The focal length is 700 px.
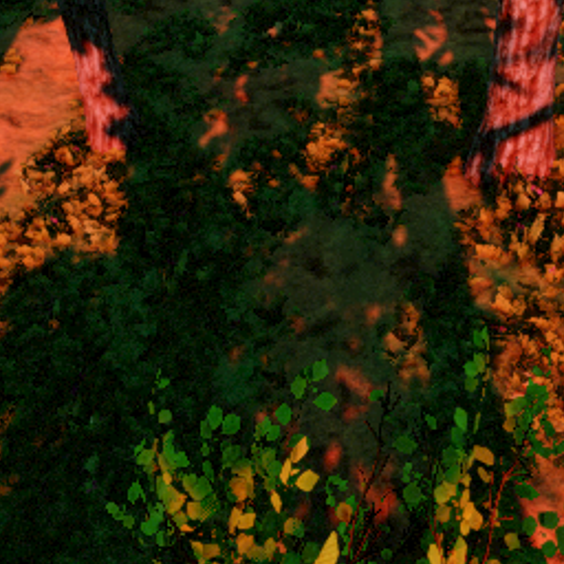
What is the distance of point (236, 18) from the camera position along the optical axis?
12.5 meters

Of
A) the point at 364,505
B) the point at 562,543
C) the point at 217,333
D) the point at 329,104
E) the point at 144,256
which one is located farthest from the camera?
the point at 329,104

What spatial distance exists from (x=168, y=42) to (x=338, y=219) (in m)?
5.36

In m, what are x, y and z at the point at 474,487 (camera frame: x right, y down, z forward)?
(1.86, 1.89, 7.25)

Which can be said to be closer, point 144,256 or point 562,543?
point 562,543

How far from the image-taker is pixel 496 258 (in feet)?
28.0

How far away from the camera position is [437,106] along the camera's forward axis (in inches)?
418

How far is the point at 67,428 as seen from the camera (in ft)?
26.1

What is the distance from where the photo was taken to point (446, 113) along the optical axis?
1059 centimetres

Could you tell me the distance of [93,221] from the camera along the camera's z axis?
382 inches

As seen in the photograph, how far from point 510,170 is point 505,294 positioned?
179 centimetres

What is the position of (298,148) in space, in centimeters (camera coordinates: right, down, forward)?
(25, -204, 1033)

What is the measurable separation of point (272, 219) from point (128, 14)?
6.07 metres

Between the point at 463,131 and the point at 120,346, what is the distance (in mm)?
5715

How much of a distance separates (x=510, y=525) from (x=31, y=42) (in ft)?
38.4

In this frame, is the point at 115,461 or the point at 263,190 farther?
the point at 263,190

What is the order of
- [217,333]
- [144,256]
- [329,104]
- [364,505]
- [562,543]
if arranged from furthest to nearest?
[329,104] → [144,256] → [217,333] → [364,505] → [562,543]

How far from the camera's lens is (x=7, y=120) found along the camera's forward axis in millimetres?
11172

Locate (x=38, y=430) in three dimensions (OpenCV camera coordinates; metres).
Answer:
(-2.59, 1.49, 8.04)

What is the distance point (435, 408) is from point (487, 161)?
3.35 meters

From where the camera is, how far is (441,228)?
9093mm

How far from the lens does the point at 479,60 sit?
1090cm

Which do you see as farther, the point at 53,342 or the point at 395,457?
the point at 53,342
